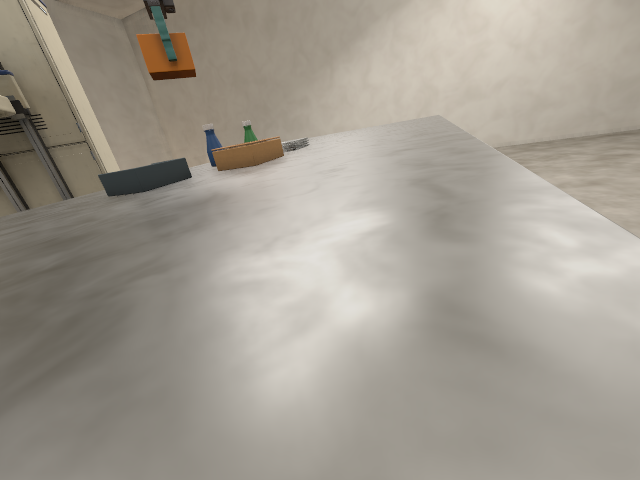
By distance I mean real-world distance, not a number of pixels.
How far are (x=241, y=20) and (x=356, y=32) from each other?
223.7 centimetres

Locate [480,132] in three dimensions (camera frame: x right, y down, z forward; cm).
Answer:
(271.2, -181.7, 452.5)

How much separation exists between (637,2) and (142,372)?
6.094 m

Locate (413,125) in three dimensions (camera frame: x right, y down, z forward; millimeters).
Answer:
(371, -455, 1063)

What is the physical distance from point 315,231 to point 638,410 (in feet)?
0.467

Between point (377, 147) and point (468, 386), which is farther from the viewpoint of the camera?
point (377, 147)

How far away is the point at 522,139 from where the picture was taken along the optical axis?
14.361ft

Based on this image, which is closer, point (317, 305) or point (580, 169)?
point (317, 305)

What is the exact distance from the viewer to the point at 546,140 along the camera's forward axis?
428.1 centimetres

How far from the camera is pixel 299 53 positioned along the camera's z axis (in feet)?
16.181

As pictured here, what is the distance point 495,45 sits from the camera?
4.011m

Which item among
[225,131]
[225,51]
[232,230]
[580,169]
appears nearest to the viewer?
[232,230]

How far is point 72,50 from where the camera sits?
196.41 inches

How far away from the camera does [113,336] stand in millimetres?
106

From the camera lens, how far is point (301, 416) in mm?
63

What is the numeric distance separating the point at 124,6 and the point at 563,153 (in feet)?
26.529

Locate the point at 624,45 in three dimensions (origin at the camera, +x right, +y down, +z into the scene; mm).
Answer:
(4084, -2608, 3591)

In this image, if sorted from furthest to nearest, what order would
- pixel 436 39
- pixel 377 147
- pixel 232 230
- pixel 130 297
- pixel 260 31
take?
pixel 260 31 > pixel 436 39 > pixel 377 147 > pixel 232 230 > pixel 130 297

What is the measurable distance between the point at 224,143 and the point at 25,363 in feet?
22.637

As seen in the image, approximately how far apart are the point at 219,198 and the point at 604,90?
5.844 meters

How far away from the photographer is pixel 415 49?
171.10 inches

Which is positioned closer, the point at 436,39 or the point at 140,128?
the point at 436,39

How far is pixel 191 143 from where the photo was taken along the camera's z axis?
6.556 m
